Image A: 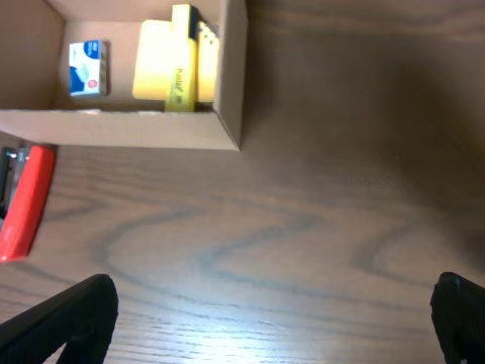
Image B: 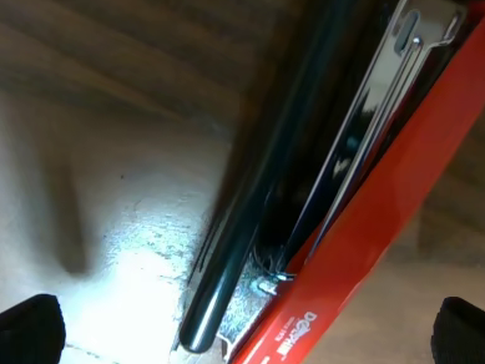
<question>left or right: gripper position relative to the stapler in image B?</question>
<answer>left</answer>
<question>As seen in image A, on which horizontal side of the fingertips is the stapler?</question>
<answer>left</answer>
